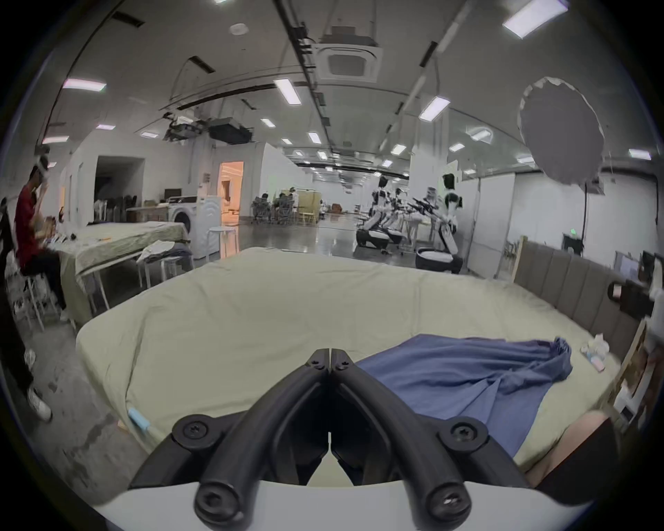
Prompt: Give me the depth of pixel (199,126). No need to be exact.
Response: 4.9 m

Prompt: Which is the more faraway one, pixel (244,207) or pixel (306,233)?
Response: Pixel (244,207)

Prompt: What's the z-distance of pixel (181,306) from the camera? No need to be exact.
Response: 0.5 m

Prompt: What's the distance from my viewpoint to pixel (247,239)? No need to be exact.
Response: 4.2 m

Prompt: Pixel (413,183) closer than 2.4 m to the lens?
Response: No

